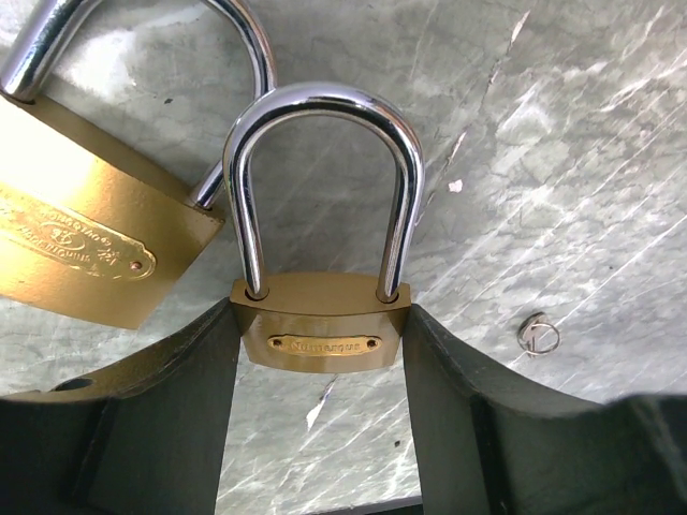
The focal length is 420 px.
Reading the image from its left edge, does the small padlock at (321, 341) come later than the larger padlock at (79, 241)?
Yes

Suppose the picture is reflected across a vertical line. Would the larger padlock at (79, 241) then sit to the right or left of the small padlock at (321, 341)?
Right

